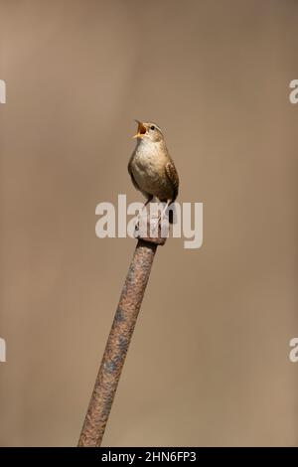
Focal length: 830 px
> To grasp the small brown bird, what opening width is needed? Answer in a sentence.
The real width of the small brown bird is roughly 4.2 centimeters.
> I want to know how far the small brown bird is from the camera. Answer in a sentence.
Measured from the camera, the small brown bird is 76.2 centimeters away.
